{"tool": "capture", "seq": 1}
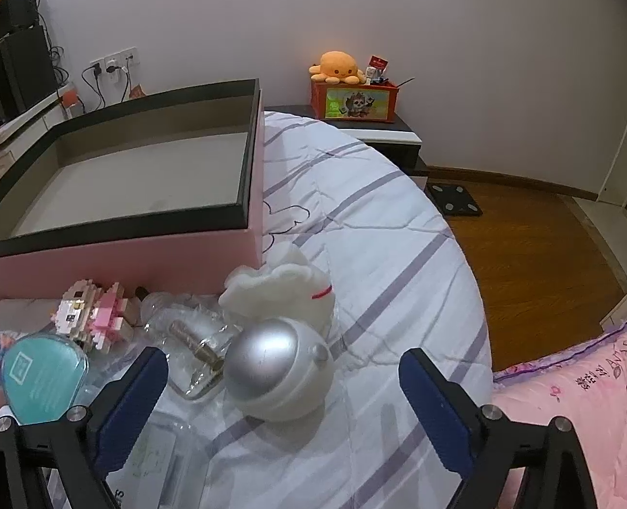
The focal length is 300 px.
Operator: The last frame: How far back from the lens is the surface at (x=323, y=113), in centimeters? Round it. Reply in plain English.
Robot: The camera's distance to the surface at (x=323, y=113) comes out to 107cm.
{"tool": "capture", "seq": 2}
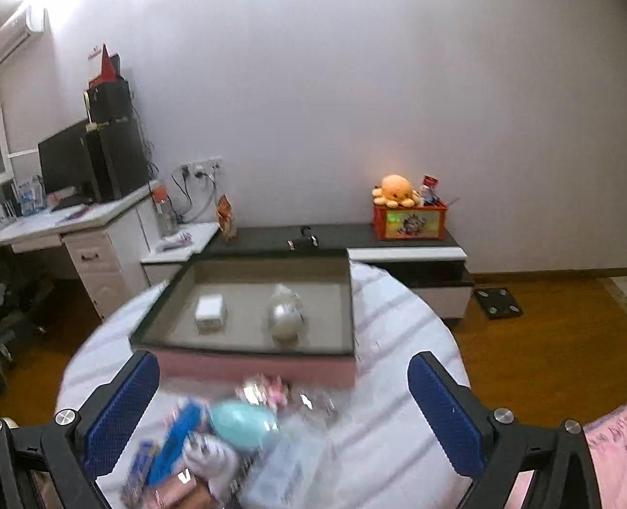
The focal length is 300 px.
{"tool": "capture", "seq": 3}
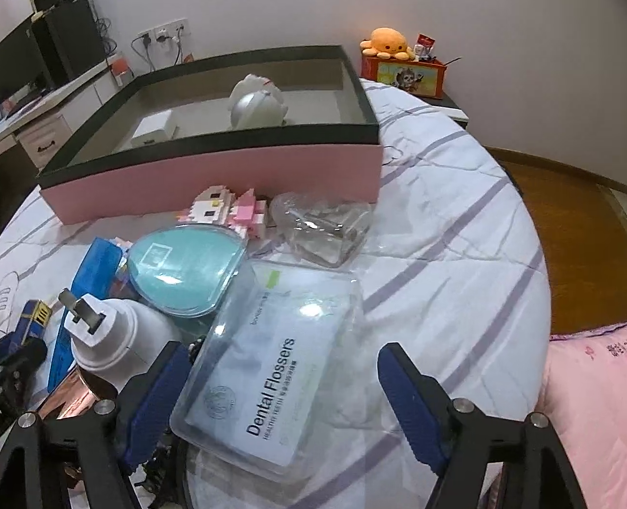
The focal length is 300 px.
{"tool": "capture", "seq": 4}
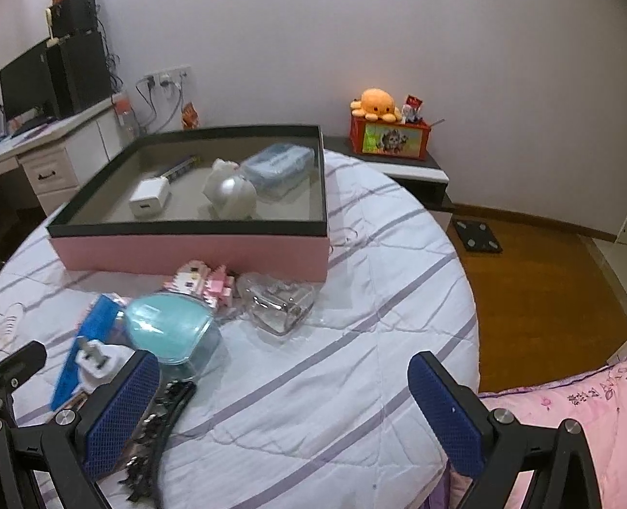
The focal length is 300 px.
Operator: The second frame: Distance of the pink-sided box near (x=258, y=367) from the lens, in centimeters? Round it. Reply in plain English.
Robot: The distance from the camera to the pink-sided box near (x=258, y=367) is 31cm.
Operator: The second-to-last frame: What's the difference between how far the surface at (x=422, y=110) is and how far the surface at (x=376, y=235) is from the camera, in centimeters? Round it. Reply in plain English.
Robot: The offset in depth of the surface at (x=422, y=110) relative to the surface at (x=376, y=235) is 11cm.
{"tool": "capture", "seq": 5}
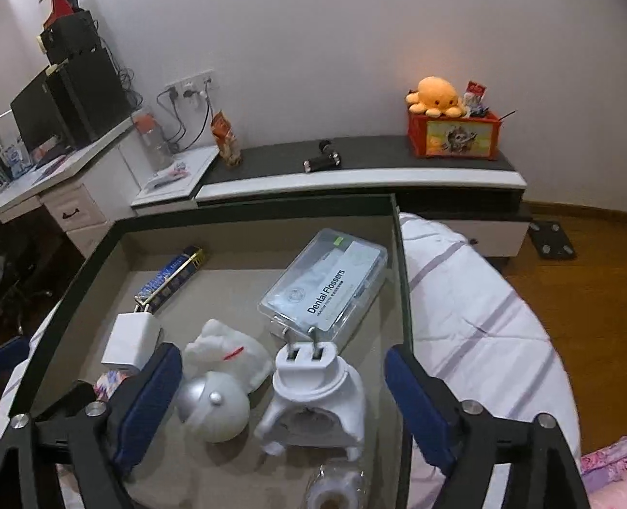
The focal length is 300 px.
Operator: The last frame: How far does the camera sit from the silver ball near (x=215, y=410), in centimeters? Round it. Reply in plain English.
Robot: The silver ball near (x=215, y=410) appears at a camera distance of 14cm.
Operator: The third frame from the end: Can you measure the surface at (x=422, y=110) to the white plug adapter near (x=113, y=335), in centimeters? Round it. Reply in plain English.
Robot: In the real scene, the surface at (x=422, y=110) and the white plug adapter near (x=113, y=335) are separated by 35cm, point to point.
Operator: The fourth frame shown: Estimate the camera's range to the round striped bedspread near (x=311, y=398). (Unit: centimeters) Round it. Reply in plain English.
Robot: The estimated depth of the round striped bedspread near (x=311, y=398) from the camera is 17cm.
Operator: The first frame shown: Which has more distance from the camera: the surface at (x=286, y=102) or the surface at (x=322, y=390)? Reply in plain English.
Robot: Of the two, the surface at (x=322, y=390) and the surface at (x=286, y=102), the farther is the surface at (x=286, y=102).
